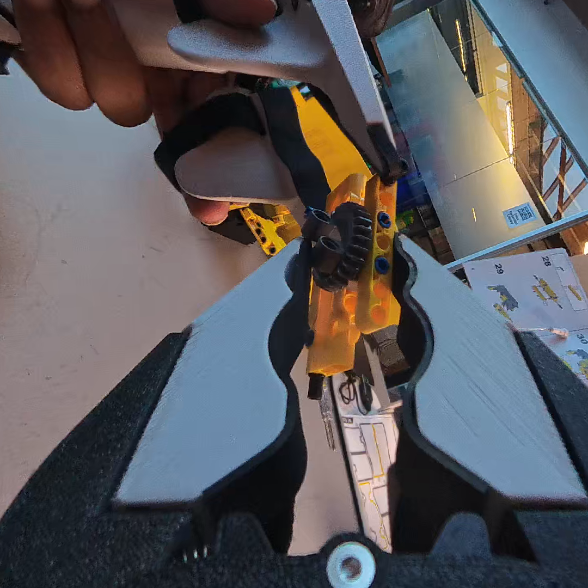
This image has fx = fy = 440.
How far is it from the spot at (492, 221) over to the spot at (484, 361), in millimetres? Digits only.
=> 4603
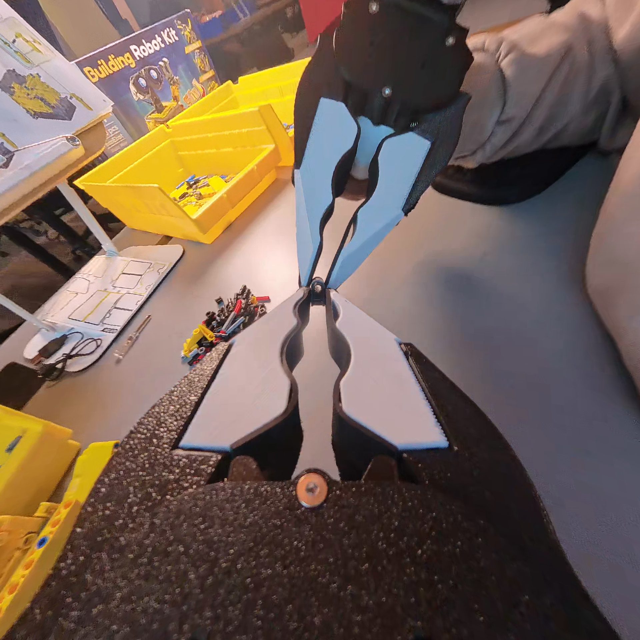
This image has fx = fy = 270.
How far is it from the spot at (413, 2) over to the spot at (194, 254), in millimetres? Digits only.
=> 368
